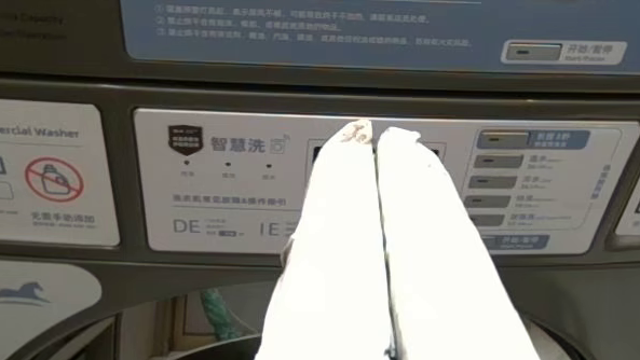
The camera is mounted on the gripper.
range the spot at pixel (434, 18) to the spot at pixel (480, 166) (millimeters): 101
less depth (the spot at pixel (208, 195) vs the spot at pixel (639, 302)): spot at pixel (208, 195)
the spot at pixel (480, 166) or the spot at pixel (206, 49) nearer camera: spot at pixel (206, 49)
